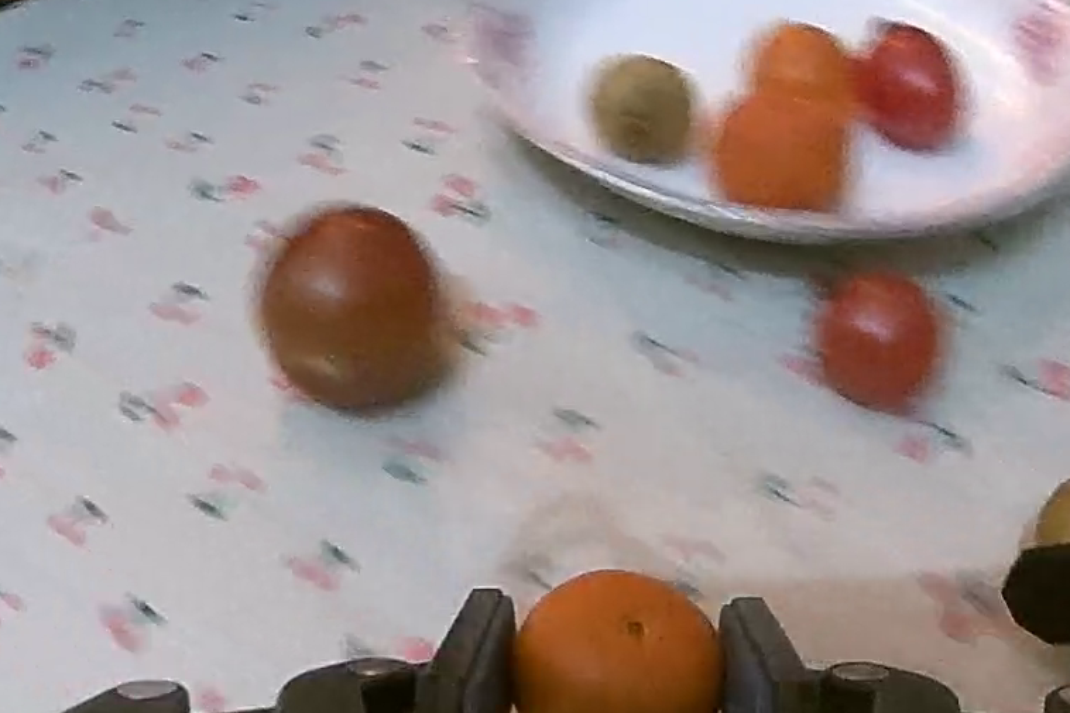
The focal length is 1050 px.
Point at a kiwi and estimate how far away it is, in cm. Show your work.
Pixel: (644, 98)
Edges: (590, 110), (693, 110)
Span in the image = 693 - 590 = 103 px
Actual span ≈ 2.5 cm
Depth = focal length · actual span / span in the image = 1050 · 2.5 / 103 = 25.5 cm
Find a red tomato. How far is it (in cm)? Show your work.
Pixel: (878, 333)
Edges: (878, 273), (878, 408)
Span in the image = 408 - 273 = 135 px
Actual span ≈ 2.8 cm
Depth = focal length · actual span / span in the image = 1050 · 2.8 / 135 = 21.8 cm
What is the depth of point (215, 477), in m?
0.206
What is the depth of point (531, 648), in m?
0.134
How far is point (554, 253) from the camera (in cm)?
25.1
